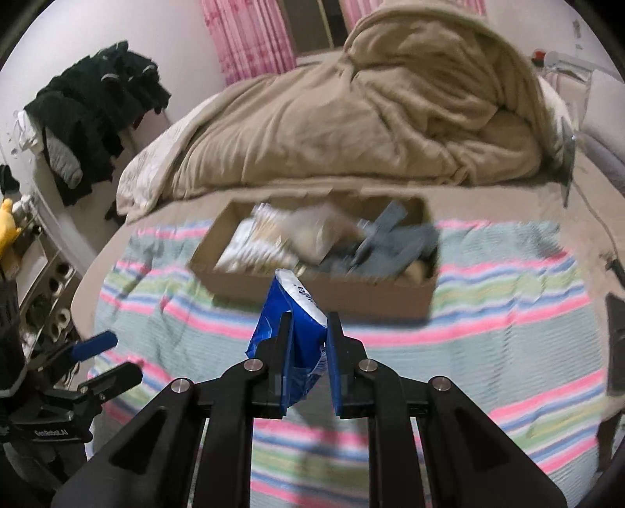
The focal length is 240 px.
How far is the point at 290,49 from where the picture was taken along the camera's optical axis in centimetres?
191.0

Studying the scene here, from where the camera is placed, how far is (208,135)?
53.7cm

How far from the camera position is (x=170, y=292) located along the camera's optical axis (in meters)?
0.307

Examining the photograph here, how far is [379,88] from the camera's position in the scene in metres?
0.365

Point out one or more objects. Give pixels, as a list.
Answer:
- shelf (42, 281)
- open cardboard box (312, 289)

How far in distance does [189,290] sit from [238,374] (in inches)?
10.13

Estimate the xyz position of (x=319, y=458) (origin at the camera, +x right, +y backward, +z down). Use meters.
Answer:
(0.009, -0.160, 0.182)

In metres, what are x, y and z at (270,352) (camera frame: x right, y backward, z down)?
(-0.015, -0.087, 0.037)

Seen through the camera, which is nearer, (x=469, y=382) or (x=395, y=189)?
(x=469, y=382)

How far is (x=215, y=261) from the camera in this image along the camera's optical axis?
290 millimetres

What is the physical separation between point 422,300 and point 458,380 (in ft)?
0.267

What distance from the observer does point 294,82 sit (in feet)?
1.797

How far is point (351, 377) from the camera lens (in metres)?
0.074

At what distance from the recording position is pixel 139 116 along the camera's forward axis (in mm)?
1153

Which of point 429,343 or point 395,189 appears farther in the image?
point 395,189

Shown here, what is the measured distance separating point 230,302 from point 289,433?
6.68 inches

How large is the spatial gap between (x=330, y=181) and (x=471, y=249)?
0.970ft

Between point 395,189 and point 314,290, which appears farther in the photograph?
point 395,189
